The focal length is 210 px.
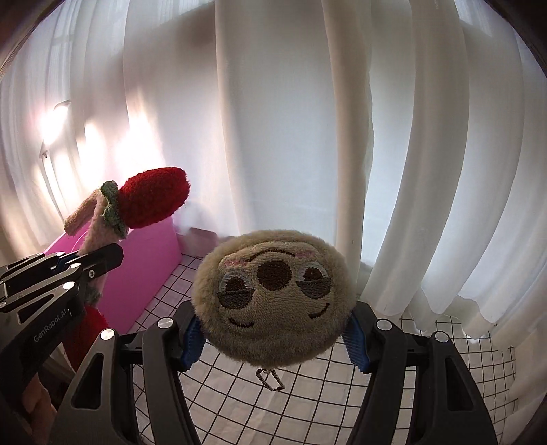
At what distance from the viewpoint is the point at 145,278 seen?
0.380m

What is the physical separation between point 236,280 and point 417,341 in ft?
0.267

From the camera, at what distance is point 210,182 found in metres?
0.414

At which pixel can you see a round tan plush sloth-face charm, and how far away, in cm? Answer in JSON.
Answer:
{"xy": [274, 298], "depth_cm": 7.9}

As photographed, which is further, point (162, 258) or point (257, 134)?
point (162, 258)

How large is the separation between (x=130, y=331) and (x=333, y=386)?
40.8 centimetres

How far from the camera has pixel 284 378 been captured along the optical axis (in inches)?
11.27

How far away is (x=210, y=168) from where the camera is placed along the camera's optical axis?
1.299 feet

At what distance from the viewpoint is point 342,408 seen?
233mm

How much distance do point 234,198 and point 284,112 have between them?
156 millimetres

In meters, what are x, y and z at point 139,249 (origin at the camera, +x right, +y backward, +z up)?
(-0.262, -0.349, -0.033)

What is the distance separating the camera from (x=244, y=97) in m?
0.251

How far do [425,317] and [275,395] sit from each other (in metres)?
0.316

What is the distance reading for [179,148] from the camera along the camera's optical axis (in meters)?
0.373

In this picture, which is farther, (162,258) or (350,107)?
(162,258)

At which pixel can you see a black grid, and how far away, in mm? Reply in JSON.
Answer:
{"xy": [308, 404], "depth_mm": 246}

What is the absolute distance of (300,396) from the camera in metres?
0.259

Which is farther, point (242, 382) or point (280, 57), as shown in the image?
point (242, 382)

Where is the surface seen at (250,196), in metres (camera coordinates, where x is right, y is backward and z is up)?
(-0.038, -0.332, 0.056)
